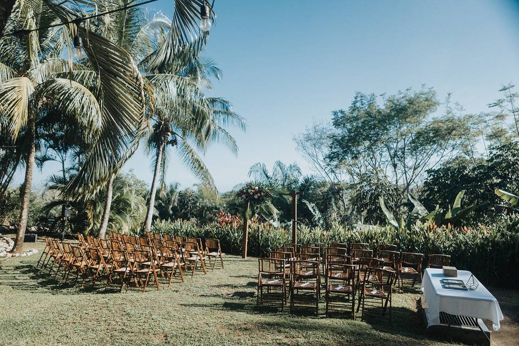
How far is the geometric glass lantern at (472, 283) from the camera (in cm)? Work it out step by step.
Endpoints: (475, 276), (468, 289)
Physical span ≈ 24.4 cm
Span in pixels = sqrt((475 - 468)^2 + (289 - 276)^2) = 15 px
Focal length ≈ 350 px
Depth = focal length * physical span / span in pixels = 350 * 24.4 / 15 = 569.3 cm
